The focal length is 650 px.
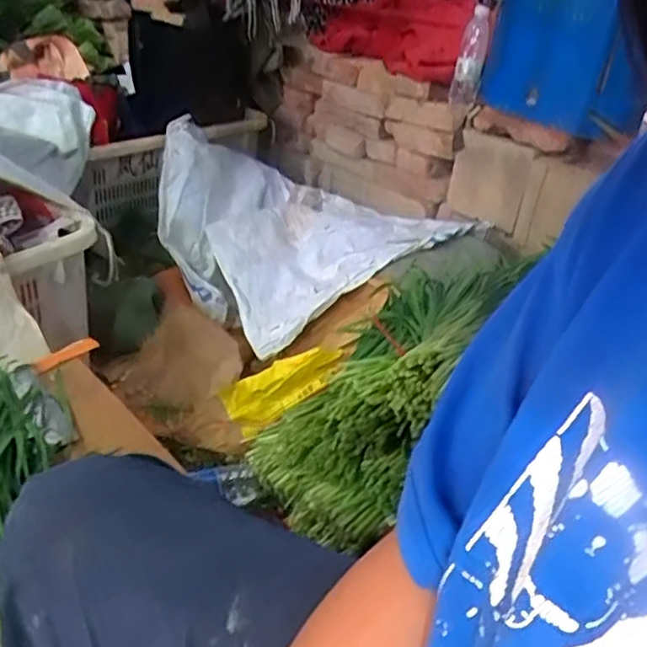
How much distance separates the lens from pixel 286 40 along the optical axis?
5.521ft

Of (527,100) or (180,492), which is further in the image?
(527,100)

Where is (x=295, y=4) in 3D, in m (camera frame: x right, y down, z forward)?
(-0.070, -0.790, 1.610)

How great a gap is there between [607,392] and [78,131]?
1230 millimetres

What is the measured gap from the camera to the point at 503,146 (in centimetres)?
144.3

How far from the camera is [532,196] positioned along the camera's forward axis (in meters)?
1.418

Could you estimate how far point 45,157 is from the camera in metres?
1.297

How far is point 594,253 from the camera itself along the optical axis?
0.233 meters

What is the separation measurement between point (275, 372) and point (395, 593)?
29.72 inches

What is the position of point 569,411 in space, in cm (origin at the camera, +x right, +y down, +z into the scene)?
(8.5, 3.0, 22.5)

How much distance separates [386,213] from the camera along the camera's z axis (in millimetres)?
1676

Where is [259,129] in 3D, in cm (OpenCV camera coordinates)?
(-17.7, -53.4, 178.7)

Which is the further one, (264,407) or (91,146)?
(91,146)

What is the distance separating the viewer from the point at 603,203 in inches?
9.54

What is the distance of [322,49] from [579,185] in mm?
759

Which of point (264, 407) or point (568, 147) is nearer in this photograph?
point (264, 407)

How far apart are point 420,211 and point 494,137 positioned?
0.267m

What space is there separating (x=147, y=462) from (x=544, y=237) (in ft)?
3.842

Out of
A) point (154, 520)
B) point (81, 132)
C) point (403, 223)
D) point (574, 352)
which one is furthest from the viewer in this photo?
point (403, 223)

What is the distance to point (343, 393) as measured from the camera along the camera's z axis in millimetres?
718

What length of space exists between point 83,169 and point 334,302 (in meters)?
0.585

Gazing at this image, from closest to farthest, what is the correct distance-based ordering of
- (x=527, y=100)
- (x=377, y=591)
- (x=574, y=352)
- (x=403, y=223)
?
(x=574, y=352), (x=377, y=591), (x=527, y=100), (x=403, y=223)

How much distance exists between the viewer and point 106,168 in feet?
4.753
